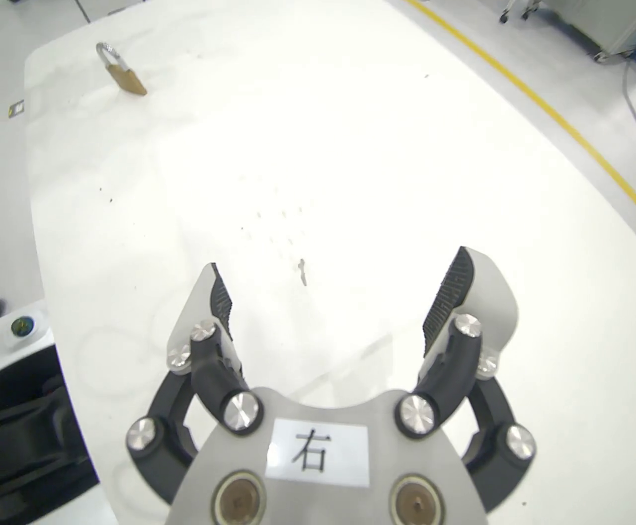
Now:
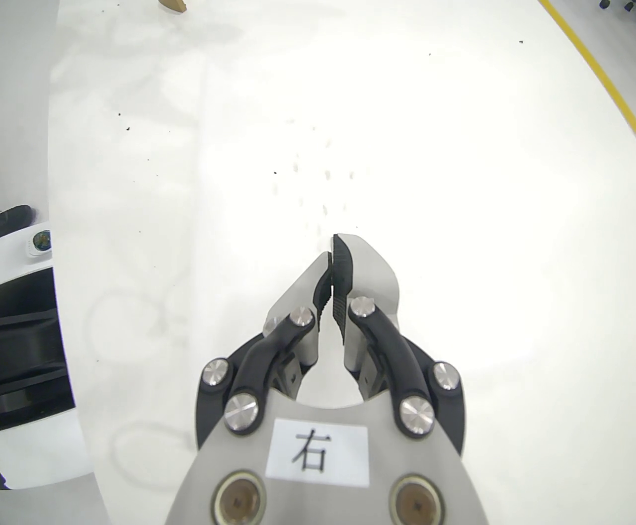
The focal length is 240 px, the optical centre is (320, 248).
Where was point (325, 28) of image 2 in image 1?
[265, 92]
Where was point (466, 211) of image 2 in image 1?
[405, 214]
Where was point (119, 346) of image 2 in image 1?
[127, 393]
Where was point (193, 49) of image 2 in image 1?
[157, 126]
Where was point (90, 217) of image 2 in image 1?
[84, 282]
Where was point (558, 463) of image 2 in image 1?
[542, 412]
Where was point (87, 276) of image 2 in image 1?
[88, 336]
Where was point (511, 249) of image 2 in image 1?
[448, 237]
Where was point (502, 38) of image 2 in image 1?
[408, 73]
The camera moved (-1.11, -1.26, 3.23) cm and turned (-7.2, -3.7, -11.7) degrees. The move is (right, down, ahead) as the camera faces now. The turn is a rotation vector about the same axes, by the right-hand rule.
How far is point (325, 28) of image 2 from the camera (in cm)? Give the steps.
Same point in image 1: (265, 92)
Lens distortion: too large to triangulate
Depth by eye ≈ 23.4 cm
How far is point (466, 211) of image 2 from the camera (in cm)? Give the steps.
Same point in image 1: (405, 214)
Lens distortion: small
Without the rotation = (405, 214) rotated by (7.2, 3.7, 11.7) degrees = (433, 202)
Disparity in x = 433 - 466 = -33 px
Pixels from centre = 433 - 320 = 113 px
Depth = (focal length · move right - pixels from centre · move ahead) / disparity = (240 · (-1.11) - 113 · 3.23) / (-33) = (-266.4 - 364.99) / (-33) = -631.39 / (-33) = 19.1 cm
